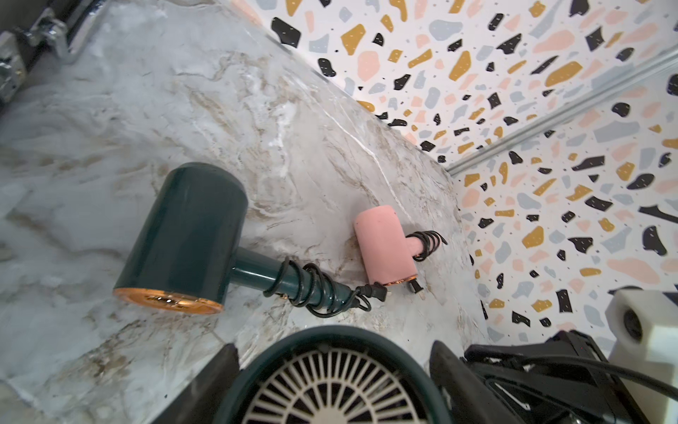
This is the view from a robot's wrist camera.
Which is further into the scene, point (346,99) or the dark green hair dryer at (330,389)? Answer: point (346,99)
